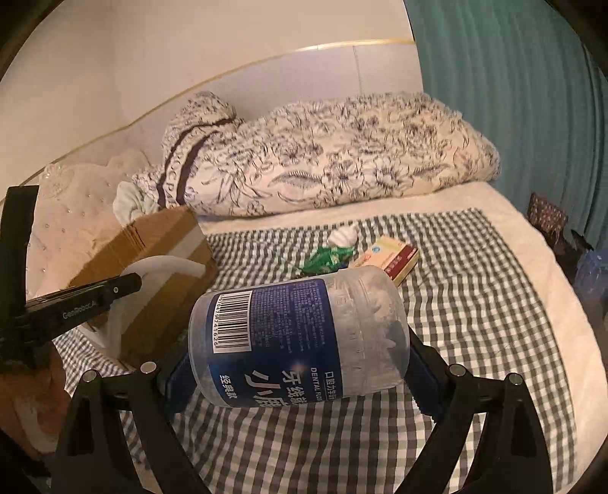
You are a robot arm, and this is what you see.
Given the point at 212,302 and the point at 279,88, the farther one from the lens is the point at 279,88.
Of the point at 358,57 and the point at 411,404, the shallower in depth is the point at 411,404.
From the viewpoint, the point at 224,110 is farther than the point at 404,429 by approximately 0.704 m.
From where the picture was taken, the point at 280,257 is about 0.452 m away.
